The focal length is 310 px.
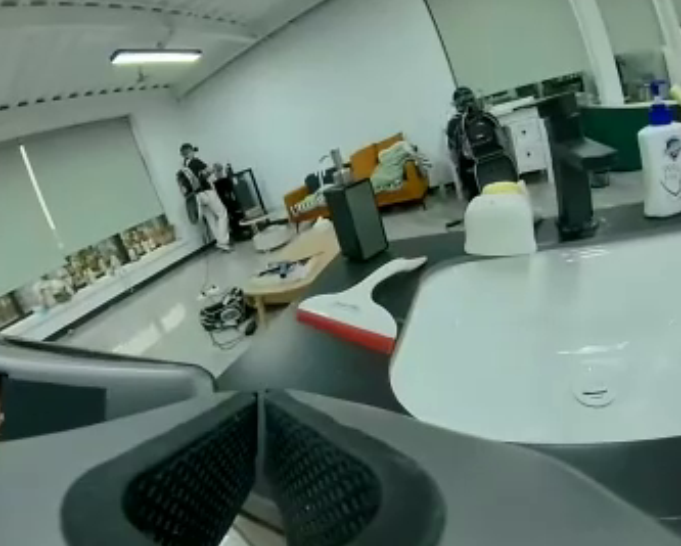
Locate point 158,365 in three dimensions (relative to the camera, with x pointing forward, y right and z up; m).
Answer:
(0.099, -0.065, -0.036)

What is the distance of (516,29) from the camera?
2.672 meters

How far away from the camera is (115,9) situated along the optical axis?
164.7 cm

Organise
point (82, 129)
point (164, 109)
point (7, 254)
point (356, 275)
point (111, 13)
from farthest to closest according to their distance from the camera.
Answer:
point (164, 109) > point (82, 129) > point (7, 254) > point (111, 13) > point (356, 275)

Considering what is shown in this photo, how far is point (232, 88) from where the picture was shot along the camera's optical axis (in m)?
3.965

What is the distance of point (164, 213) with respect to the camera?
4266mm

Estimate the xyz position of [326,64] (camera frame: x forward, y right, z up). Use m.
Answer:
(3.446, -0.073, 2.629)

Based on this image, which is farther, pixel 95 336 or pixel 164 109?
pixel 164 109

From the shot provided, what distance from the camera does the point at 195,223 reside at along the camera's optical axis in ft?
13.389

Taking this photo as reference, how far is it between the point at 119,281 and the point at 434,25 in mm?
5020

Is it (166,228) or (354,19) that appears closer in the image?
(354,19)

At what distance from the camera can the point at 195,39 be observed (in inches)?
116.92

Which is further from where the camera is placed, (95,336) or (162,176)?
(162,176)

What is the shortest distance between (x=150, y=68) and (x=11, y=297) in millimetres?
3547

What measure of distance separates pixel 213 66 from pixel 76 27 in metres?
2.624

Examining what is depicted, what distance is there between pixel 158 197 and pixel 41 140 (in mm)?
1934

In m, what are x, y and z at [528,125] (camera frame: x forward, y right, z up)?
(2.596, 1.800, 1.287)

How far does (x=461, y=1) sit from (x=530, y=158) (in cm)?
189.2

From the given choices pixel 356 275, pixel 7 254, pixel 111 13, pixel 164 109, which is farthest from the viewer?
pixel 164 109

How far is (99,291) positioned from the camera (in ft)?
10.412

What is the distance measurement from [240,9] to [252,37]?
1.823 ft

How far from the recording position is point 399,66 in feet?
10.590

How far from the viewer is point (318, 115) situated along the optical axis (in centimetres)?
380.5
